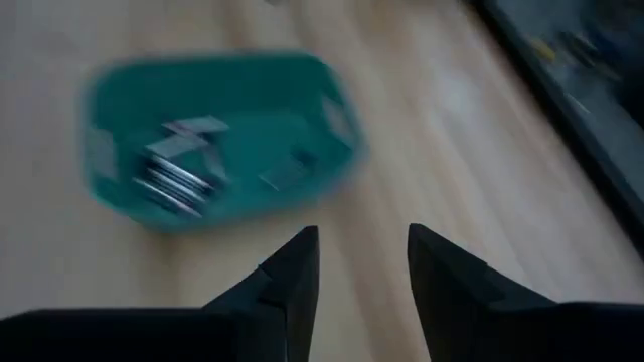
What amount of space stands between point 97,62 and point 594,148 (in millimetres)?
466

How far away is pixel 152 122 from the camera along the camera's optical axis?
243 mm

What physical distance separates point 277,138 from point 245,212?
7.3cm

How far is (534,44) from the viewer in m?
0.389

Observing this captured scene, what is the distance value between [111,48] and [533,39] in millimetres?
455

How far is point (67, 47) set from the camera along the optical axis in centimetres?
26.5

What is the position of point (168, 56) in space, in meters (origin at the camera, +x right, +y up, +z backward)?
(-0.136, 0.110, -0.282)

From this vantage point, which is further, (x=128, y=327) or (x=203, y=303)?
(x=203, y=303)

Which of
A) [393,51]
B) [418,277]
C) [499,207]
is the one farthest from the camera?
[393,51]

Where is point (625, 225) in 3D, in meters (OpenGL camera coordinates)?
(0.282, -0.040, -0.306)

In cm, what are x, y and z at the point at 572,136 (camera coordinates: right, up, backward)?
(26.0, 5.0, -34.3)

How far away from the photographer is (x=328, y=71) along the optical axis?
0.240 m

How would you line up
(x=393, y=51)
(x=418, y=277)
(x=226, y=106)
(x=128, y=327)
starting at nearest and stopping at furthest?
(x=128, y=327)
(x=418, y=277)
(x=226, y=106)
(x=393, y=51)

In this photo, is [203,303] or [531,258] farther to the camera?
[531,258]

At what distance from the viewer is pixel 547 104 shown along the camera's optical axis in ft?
1.186

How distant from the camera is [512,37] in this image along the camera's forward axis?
39.6 centimetres

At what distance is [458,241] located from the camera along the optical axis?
0.259 meters

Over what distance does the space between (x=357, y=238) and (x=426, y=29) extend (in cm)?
28.1

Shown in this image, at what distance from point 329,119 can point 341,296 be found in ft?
0.443

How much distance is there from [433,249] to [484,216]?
22.1cm

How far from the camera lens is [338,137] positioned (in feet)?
0.834

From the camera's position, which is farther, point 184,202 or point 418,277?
point 184,202

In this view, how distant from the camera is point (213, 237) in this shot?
0.220 meters
